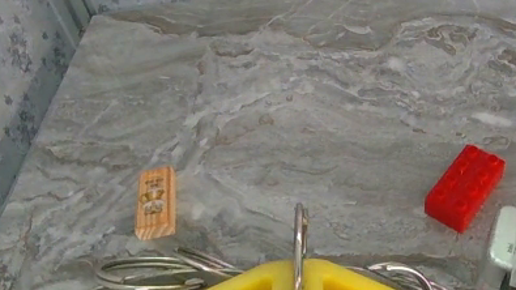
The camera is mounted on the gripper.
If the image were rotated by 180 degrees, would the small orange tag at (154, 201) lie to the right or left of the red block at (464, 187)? right
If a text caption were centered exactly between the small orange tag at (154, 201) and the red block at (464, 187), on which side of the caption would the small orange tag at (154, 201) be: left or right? left
